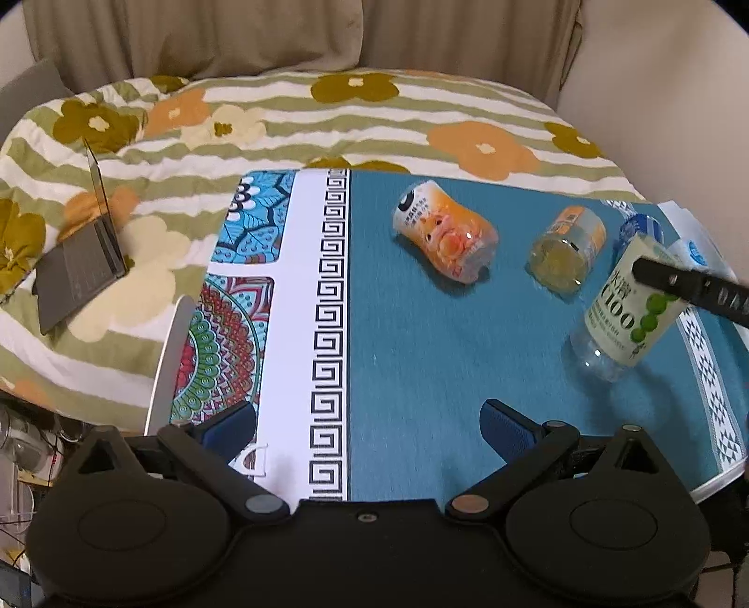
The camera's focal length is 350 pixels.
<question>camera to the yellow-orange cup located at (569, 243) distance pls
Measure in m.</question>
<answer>0.262 meters</answer>
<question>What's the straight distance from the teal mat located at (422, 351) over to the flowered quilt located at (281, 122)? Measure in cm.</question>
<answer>82.4 centimeters</answer>
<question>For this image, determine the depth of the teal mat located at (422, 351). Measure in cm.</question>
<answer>27.0 centimeters</answer>
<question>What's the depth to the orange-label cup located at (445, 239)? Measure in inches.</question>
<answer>10.5 inches</answer>
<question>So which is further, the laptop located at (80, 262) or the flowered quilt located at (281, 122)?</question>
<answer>the flowered quilt</answer>
